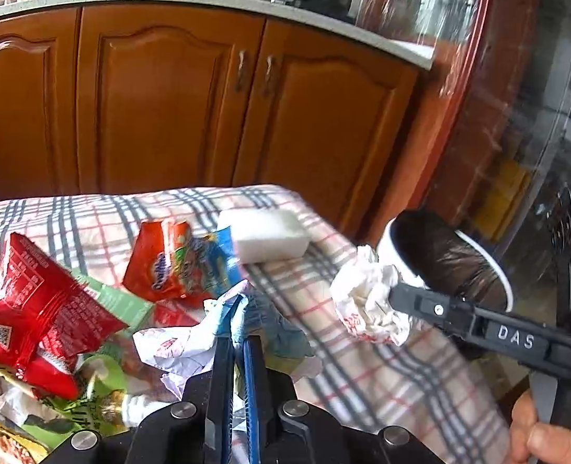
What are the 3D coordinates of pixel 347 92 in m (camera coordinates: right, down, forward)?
(0.178, -0.380, 0.820)

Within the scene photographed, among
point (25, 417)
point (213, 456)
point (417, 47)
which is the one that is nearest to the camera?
point (213, 456)

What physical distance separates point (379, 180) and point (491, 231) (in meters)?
0.583

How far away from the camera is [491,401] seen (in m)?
0.240

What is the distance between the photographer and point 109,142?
0.764 meters

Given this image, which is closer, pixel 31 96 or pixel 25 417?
pixel 25 417

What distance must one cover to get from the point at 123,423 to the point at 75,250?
18.1 cm

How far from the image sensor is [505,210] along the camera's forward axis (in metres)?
1.097

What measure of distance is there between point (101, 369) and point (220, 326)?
0.312 ft

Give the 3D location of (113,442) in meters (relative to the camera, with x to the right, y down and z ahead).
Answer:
(-0.040, 0.050, 0.057)

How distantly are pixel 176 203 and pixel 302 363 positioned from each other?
0.285 metres

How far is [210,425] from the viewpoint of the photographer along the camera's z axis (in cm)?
6.8

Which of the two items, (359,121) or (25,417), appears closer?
(25,417)

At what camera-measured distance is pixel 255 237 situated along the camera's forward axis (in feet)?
0.977

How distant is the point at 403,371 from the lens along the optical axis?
0.814 feet

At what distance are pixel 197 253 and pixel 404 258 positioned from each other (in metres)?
0.240

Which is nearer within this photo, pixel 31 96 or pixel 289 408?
pixel 289 408

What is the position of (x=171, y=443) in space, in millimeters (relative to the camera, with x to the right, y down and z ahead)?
(-24, 47, 58)

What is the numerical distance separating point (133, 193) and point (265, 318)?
874mm

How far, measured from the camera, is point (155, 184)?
871 mm

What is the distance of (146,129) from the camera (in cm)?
77.4

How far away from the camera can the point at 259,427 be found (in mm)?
68

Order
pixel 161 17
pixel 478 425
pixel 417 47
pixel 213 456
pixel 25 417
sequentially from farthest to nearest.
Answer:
pixel 417 47, pixel 161 17, pixel 478 425, pixel 25 417, pixel 213 456
